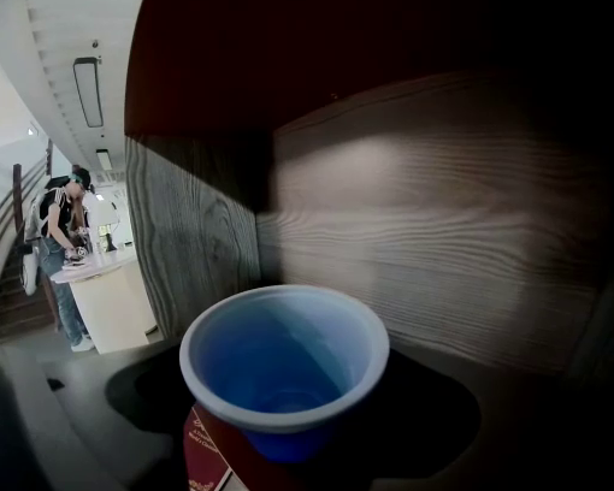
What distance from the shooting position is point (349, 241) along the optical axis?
14.2 cm

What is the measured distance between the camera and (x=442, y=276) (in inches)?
4.00

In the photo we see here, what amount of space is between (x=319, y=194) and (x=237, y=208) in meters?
0.102

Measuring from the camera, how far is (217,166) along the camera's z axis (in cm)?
17.5

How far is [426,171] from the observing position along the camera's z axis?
9.8 cm

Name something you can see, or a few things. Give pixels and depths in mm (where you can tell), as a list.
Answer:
- shelf (443, 230): 98 mm
- blue cup (284, 362)
- red book (208, 465)

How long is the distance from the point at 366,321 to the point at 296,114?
171 millimetres

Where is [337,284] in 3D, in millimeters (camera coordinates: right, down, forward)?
(27, 34, 155)

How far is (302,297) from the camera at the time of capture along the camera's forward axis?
10.2cm

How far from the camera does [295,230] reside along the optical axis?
0.581 ft

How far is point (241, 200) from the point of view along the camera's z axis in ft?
0.665

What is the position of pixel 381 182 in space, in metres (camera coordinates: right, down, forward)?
(0.051, -0.043, 0.119)

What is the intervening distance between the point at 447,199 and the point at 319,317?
0.336 feet

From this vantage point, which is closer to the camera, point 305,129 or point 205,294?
point 305,129

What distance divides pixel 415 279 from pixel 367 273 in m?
0.035

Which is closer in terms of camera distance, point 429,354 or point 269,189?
point 429,354

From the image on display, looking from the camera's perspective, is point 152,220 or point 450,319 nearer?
point 450,319

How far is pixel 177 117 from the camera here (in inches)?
4.23
